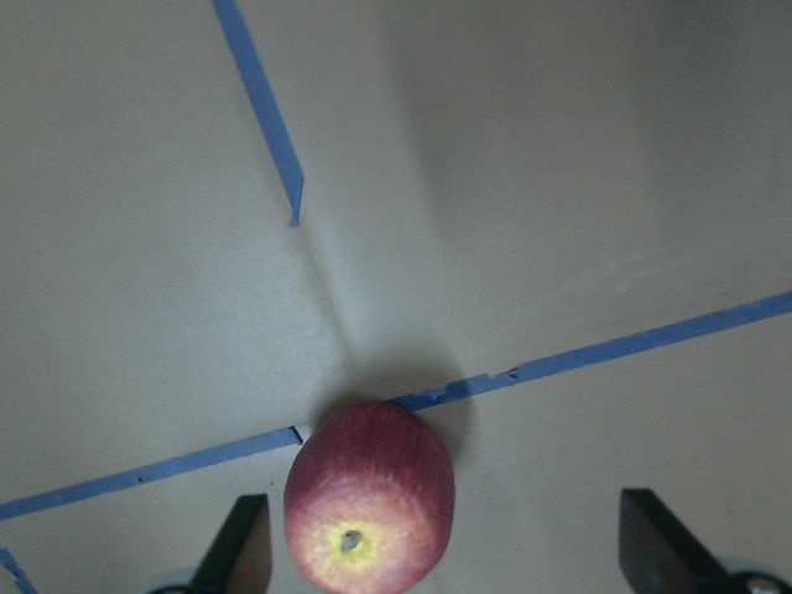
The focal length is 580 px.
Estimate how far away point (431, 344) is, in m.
0.27
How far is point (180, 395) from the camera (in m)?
0.28
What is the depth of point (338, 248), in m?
0.25
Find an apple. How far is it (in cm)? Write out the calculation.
Position in the image: (369, 485)
Edge pixels: (285, 498), (453, 498)
Size in pixels = 453 - 285 = 168 px
Physical size ≈ 6.9 cm
Distance from the camera = focal length · physical size / size in pixels = 580 · 6.9 / 168 = 23.8 cm
